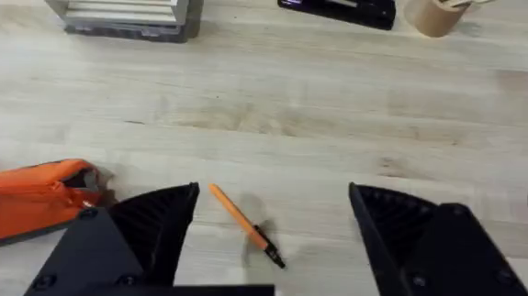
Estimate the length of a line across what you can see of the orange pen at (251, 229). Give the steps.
True span ≈ 14.5 cm
Edges: (212, 183), (284, 268)
Span in the image = √((284 - 212)² + (268 - 183)²) = 111 px
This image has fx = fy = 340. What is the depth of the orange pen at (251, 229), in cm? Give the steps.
Depth = focal length · true span / span in the image = 340 · 14.5 / 111 = 44.4 cm
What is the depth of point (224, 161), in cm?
46.9
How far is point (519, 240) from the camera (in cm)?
43.0
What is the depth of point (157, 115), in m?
0.49
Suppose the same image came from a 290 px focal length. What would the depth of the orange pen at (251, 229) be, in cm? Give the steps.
Depth = focal length · true span / span in the image = 290 · 14.5 / 111 = 37.9 cm
